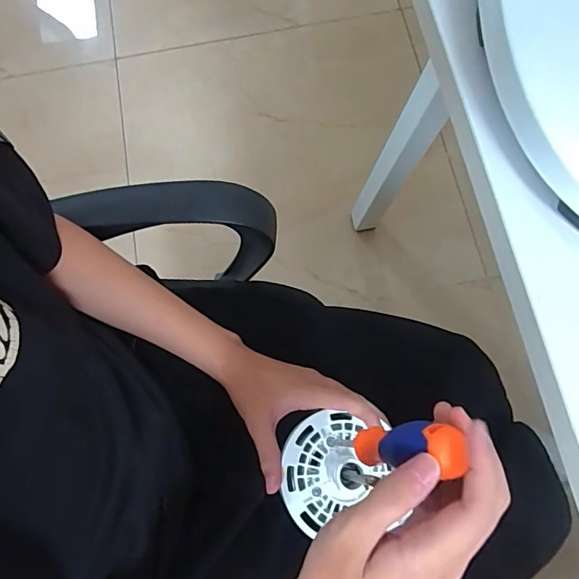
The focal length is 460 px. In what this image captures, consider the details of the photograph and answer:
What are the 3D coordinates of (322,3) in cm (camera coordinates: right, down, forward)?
(9.2, -79.9, 128.1)

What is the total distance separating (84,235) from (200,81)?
90.9 cm

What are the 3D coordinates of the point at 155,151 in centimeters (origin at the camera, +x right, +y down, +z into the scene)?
(-31.2, -32.1, 106.7)

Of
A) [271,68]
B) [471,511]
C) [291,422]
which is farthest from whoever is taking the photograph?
[271,68]

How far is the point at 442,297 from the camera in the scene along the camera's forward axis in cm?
105.9

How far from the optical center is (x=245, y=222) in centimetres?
52.3

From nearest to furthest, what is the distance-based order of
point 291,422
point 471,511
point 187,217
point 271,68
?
point 471,511
point 291,422
point 187,217
point 271,68

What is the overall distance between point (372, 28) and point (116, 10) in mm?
730

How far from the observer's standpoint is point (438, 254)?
110.7 centimetres

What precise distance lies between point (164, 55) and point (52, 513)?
1214 millimetres

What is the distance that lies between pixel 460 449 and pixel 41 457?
268 millimetres

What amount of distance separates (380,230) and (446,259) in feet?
0.557

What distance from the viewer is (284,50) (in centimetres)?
126.0

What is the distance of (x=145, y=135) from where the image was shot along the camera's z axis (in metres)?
1.087

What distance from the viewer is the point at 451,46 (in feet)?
1.105

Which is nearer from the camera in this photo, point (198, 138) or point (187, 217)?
point (187, 217)

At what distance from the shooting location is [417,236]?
1139 mm

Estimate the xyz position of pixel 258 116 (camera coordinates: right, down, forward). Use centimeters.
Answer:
(-8.0, -44.6, 118.1)

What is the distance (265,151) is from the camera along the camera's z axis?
1.135 meters

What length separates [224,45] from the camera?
49.39 inches

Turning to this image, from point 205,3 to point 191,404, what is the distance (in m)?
1.239

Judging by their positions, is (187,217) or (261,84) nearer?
(187,217)
